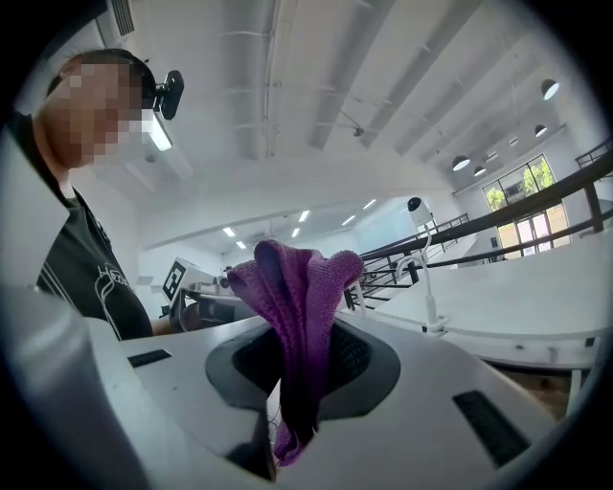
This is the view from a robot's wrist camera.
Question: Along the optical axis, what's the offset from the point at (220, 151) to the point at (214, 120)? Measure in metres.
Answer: Roughly -0.61 m.

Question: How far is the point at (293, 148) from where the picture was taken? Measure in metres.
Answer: Roughly 2.94 m.

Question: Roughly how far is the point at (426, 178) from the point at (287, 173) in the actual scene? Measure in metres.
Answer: Roughly 5.10 m.

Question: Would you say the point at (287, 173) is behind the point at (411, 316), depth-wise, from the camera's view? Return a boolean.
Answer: True

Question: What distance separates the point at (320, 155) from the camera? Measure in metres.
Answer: Roughly 3.18 m.

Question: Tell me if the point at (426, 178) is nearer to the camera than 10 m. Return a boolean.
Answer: True

